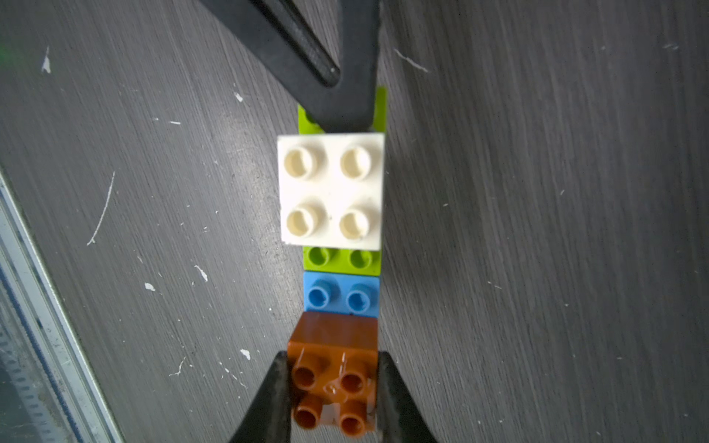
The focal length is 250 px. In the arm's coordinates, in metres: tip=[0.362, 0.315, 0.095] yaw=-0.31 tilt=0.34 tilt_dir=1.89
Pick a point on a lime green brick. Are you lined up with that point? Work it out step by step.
Lime green brick: at (353, 262)
Spot straight below the gripper: (359, 366)
Error right in the image ~ -0.003 m
Error up in the image ~ 0.037 m
Image right, in the arm's axes = (cos(yaw), sin(yaw)) = (cos(-0.31), sin(-0.31)) = (0.952, -0.305)
Image up, in the arm's axes = (-sin(yaw), cos(yaw)) = (0.305, 0.952)
Move = error right * image right + error up * image up = -0.003 * (0.952, -0.305) + 0.037 * (0.305, 0.952) = (0.008, 0.036) m
New position = tip + move = (0.362, 0.315) + (0.008, 0.036) = (0.370, 0.351) m
Distance to move = sqrt(0.008**2 + 0.036**2) = 0.037 m
Lined up (within 0.02 m)? 0.037 >= 0.02, so no
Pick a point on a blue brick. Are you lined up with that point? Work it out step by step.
Blue brick: at (333, 292)
Spot straight below the gripper: (359, 366)
Error right in the image ~ -0.011 m
Error up in the image ~ 0.025 m
Image right, in the arm's axes = (cos(yaw), sin(yaw)) = (cos(-0.31), sin(-0.31)) = (0.952, -0.305)
Image up, in the arm's axes = (-sin(yaw), cos(yaw)) = (0.305, 0.952)
Move = error right * image right + error up * image up = -0.011 * (0.952, -0.305) + 0.025 * (0.305, 0.952) = (-0.003, 0.027) m
New position = tip + move = (0.362, 0.315) + (-0.003, 0.027) = (0.359, 0.342) m
Distance to move = sqrt((-0.003)**2 + 0.027**2) = 0.027 m
Lined up (within 0.02 m)? 0.027 >= 0.02, so no
